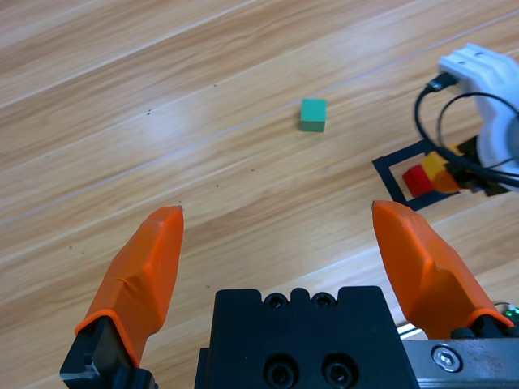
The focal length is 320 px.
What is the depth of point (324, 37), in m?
0.598
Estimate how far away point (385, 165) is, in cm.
52.4
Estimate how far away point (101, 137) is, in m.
0.606
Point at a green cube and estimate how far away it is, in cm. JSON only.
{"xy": [312, 107], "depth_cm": 52.3}
